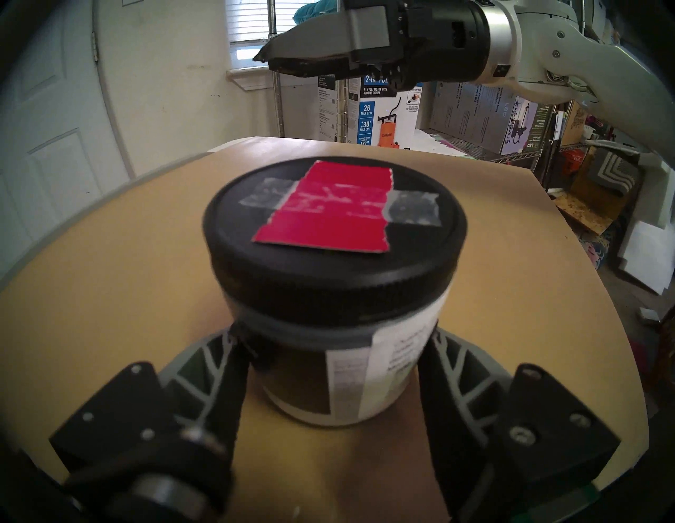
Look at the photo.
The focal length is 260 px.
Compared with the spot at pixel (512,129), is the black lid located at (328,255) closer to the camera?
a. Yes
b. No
a
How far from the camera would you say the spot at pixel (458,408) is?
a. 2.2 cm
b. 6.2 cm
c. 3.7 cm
b
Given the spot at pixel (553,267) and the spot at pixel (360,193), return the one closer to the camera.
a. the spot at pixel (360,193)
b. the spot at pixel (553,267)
a
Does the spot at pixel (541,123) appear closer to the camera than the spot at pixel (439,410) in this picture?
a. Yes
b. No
b
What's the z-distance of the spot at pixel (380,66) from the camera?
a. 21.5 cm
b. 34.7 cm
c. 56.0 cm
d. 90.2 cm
a
